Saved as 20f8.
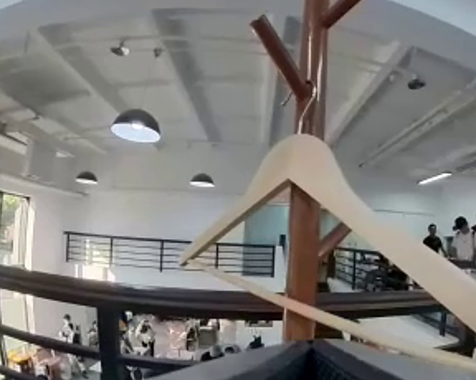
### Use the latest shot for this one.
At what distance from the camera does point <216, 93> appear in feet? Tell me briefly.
That's 14 ft.

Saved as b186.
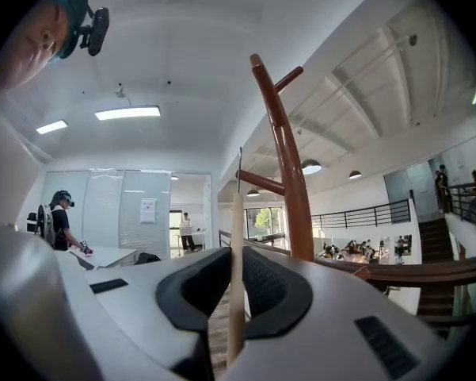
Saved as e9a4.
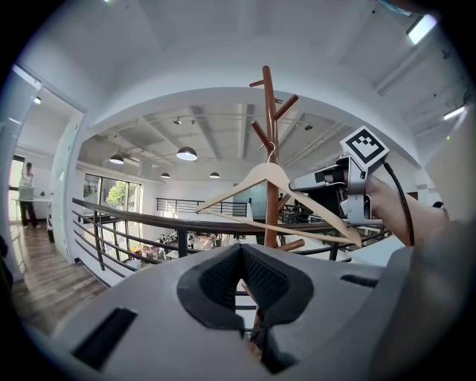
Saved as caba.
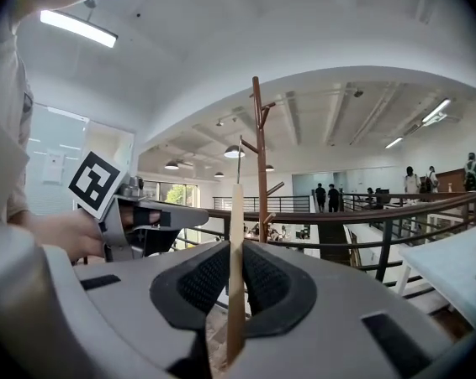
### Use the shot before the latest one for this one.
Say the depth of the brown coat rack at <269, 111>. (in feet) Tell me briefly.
Maybe 1 ft.

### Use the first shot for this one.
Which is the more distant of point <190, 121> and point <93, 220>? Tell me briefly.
Point <93, 220> is the farther one.

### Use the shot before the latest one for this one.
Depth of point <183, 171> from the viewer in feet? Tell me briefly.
I'd estimate 19 ft.

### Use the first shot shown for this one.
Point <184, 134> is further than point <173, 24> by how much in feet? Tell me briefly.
Just about 8 ft.

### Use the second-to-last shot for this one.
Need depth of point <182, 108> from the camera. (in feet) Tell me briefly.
Depth: 8 ft.

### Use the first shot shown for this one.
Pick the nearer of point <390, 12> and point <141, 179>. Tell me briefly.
Point <390, 12> sits closer.

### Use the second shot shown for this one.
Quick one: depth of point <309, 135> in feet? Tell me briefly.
Estimated at 10 ft.

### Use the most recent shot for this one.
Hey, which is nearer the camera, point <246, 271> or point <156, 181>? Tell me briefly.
Point <246, 271> is the nearer one.

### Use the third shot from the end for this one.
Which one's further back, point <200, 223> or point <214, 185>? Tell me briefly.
Probably point <200, 223>.

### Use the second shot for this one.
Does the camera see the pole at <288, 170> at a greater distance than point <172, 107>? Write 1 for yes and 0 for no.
0

